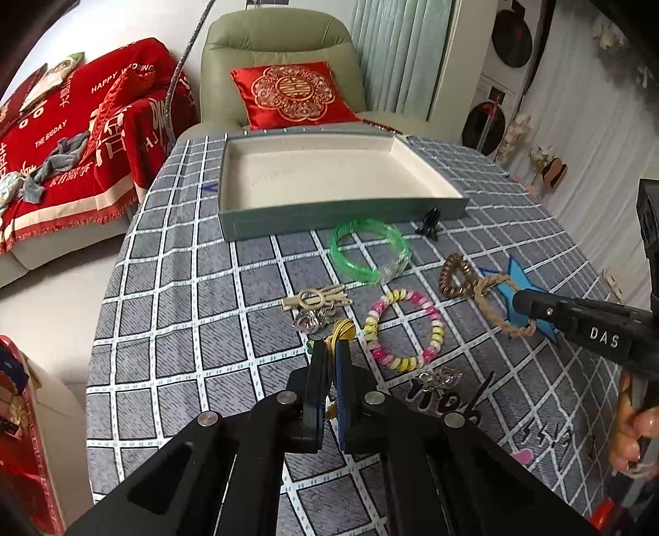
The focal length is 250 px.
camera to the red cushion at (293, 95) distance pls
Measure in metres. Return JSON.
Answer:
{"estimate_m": 0.718}
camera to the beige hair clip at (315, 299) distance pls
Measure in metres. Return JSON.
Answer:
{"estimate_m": 0.193}
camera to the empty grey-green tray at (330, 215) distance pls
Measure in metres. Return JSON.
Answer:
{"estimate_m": 0.232}
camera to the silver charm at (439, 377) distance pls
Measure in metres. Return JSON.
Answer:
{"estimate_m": 0.162}
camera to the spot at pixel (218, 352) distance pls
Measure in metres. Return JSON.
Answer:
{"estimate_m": 0.160}
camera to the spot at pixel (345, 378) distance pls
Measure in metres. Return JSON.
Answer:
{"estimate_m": 0.086}
